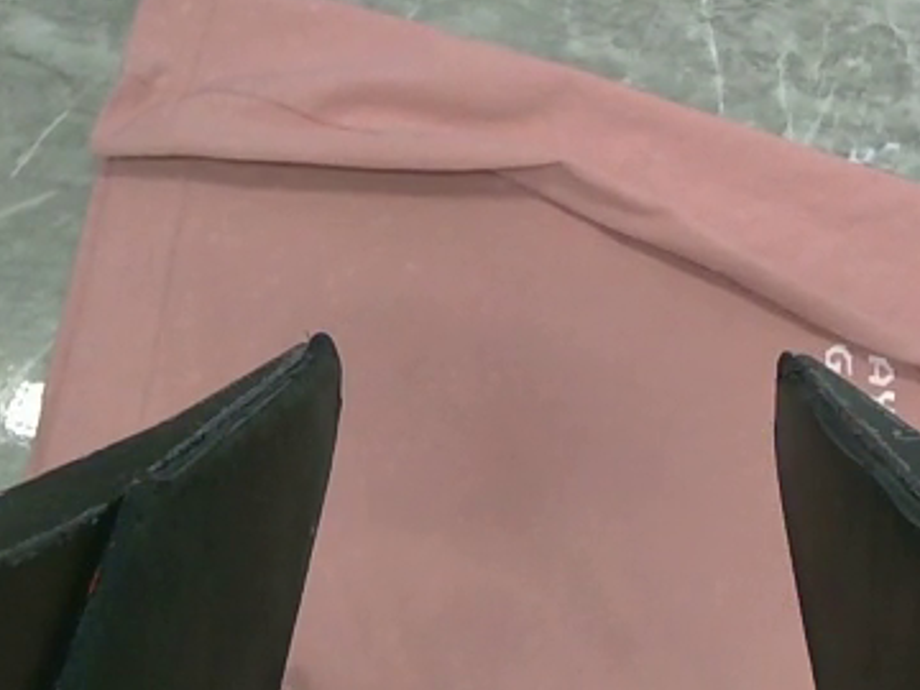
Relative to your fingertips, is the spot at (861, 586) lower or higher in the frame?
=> lower
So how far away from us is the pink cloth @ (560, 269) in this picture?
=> roughly 0.39 m
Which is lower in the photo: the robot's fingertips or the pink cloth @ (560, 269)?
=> the robot's fingertips
